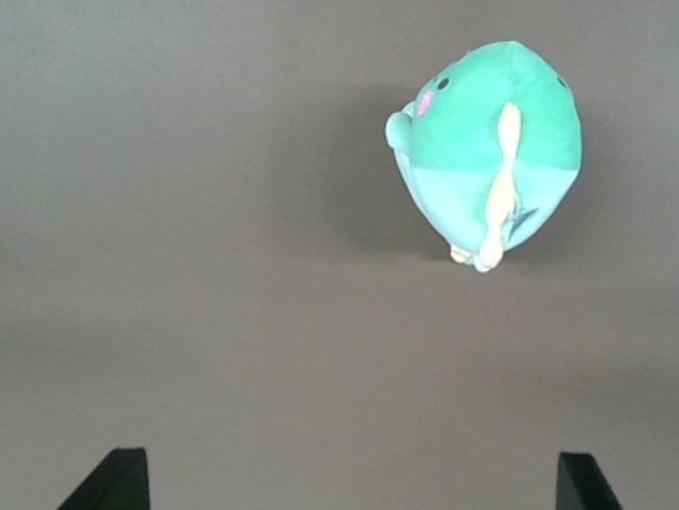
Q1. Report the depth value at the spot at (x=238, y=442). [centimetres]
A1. Roughly 62.0 centimetres.

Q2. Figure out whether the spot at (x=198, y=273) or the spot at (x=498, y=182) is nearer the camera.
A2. The spot at (x=498, y=182).

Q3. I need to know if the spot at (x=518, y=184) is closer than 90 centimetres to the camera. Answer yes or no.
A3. Yes.

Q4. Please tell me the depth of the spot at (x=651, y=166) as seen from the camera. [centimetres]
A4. Roughly 53.9 centimetres.

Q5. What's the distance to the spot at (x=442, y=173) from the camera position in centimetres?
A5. Roughly 39.0 centimetres.

